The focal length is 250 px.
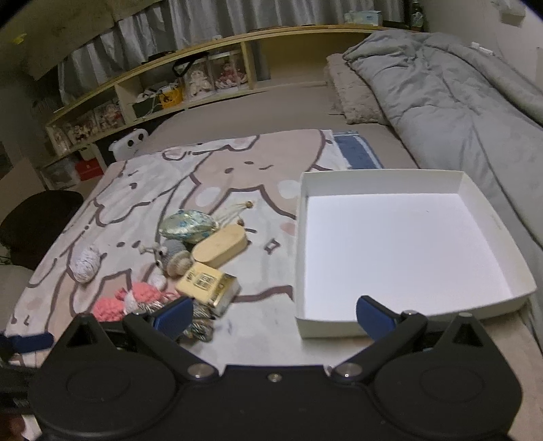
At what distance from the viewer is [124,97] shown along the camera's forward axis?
1.030m

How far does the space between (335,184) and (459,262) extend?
24.5 centimetres

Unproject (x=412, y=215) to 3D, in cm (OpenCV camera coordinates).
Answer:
(22.4, -3.3, 37.8)

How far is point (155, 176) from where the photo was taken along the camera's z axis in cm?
60.8

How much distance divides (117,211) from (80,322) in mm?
557

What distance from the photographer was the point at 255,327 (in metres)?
0.289

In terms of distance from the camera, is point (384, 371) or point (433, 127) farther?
point (433, 127)

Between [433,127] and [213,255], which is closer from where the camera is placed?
[213,255]

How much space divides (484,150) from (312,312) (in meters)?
0.437

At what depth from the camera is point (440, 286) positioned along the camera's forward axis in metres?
0.281

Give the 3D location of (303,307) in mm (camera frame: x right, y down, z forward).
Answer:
(32, 86, 295)

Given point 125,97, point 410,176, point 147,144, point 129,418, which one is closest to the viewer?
point 129,418

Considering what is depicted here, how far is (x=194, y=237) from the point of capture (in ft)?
1.245

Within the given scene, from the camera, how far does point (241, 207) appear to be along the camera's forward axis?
462mm

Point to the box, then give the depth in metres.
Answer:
(382, 176), 0.407 metres

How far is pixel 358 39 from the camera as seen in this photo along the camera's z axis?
101.4cm

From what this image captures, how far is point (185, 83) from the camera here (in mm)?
1074

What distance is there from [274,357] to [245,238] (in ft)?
0.631
